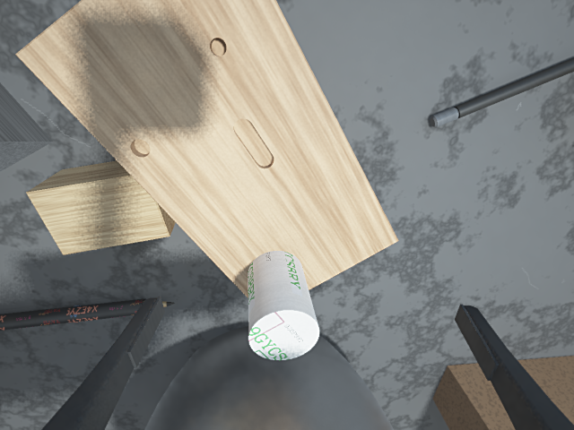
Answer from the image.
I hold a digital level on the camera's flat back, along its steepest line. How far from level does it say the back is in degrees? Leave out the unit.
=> 29
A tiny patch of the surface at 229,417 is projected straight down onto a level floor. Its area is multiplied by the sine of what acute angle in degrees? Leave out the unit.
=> 5
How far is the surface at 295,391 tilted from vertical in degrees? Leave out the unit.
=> 9
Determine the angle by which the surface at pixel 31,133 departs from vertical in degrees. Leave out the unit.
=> 0
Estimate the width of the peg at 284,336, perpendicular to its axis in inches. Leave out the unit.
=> 1
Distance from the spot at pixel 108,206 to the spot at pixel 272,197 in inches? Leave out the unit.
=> 3
